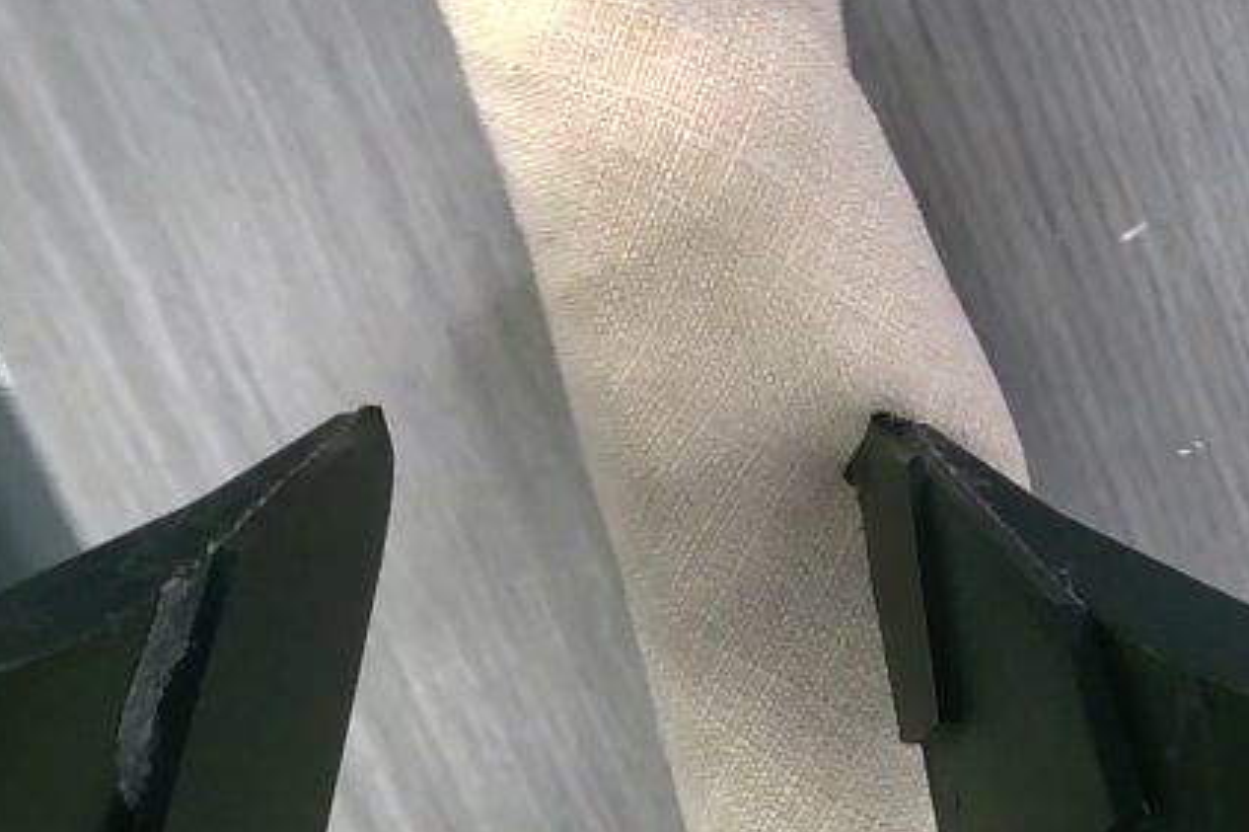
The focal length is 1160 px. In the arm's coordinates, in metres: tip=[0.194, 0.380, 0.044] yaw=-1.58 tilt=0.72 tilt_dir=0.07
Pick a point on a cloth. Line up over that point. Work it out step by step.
Cloth: pixel (747, 300)
Spot straight below the gripper: (628, 455)
Gap right in the image: about 0.015 m
Gap up in the image: about 0.020 m
Image right, in the arm's axes = (cos(yaw), sin(yaw)) = (cos(-1.58), sin(-1.58)) = (-0.009, -1.000)
Image up, in the arm's axes = (-sin(yaw), cos(yaw)) = (1.000, -0.009)
Move = gap right * image right + gap up * image up = 0.015 * (-0.009, -1.000) + 0.020 * (1.000, -0.009) = (0.020, -0.015) m
Target = tip + move = (0.194, 0.380) + (0.020, -0.015) = (0.214, 0.365) m
Distance to move = sqrt(0.020^2 + (-0.015)^2) = 0.025 m
Lined up to begin with (within 0.02 m)? 0.025 >= 0.02, so no
